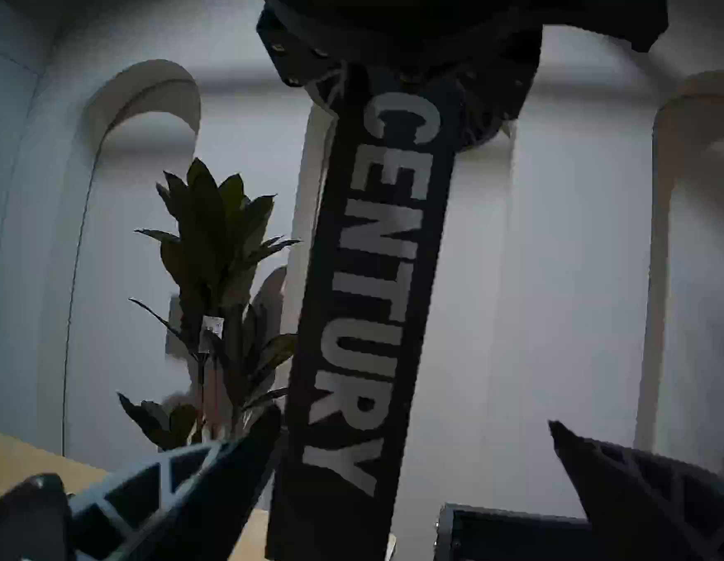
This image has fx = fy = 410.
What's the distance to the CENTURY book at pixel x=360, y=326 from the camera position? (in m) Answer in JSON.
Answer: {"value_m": 0.15}
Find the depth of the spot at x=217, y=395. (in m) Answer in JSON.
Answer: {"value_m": 1.48}
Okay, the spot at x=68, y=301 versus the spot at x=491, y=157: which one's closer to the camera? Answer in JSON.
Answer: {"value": "spot at x=491, y=157"}
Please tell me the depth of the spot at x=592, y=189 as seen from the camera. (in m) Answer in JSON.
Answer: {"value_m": 1.31}
